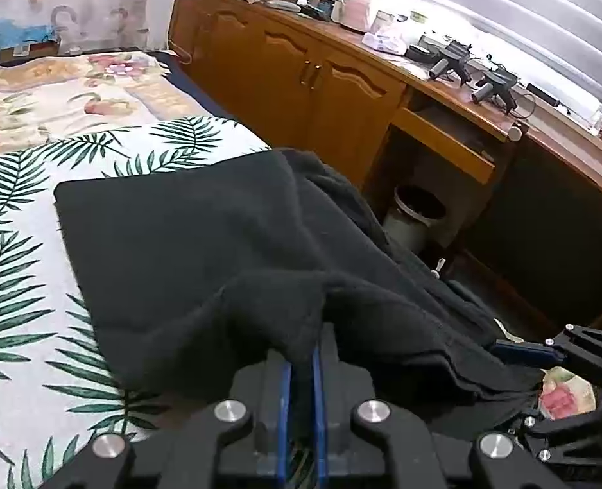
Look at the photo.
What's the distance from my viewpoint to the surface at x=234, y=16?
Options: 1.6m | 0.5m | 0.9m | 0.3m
1.6m
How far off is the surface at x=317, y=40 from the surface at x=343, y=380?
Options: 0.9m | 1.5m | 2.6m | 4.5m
1.5m
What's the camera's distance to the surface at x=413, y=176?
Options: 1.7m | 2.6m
1.7m
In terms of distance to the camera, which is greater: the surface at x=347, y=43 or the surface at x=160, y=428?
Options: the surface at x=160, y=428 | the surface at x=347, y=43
the surface at x=347, y=43
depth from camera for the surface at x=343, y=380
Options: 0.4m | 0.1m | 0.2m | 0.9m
0.1m
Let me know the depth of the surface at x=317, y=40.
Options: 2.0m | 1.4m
1.4m
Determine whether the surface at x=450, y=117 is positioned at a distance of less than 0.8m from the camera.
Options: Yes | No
No
